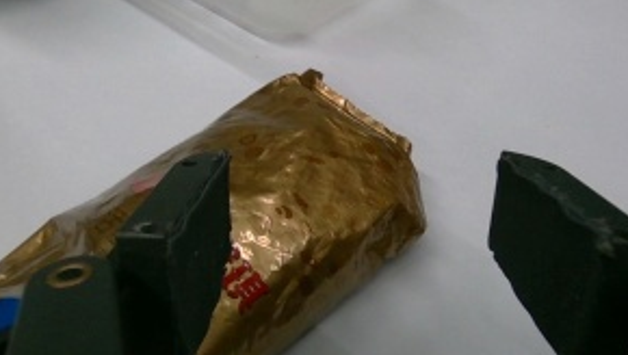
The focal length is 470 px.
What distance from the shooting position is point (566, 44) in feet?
0.858

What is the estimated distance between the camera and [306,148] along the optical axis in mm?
149

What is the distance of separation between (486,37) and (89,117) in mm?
209

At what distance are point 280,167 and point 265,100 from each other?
0.141 feet

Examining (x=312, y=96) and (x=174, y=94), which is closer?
(x=312, y=96)

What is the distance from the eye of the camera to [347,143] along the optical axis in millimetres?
155

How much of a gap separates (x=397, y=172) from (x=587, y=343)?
0.090m

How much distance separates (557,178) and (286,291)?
7.1 centimetres

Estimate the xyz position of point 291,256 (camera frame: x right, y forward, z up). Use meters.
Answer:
(-0.006, 0.125, -0.021)

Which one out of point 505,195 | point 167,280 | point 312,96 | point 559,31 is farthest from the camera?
point 559,31

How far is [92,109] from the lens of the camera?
20.1 centimetres

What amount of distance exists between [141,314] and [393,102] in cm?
17.0

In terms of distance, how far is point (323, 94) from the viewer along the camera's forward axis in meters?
0.182

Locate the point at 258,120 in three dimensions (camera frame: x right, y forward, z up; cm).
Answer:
(-1.9, 16.3, 2.0)

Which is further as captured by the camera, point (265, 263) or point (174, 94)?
point (174, 94)

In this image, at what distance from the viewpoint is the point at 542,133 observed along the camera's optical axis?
210mm

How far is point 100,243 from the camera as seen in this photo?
0.114 meters

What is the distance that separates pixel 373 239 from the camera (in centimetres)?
14.2

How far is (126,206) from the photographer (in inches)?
4.93

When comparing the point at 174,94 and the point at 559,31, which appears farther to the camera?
the point at 559,31

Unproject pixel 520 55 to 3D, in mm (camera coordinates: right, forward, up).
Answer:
(112, 251, 67)

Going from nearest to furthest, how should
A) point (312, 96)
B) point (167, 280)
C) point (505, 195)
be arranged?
point (167, 280) < point (505, 195) < point (312, 96)
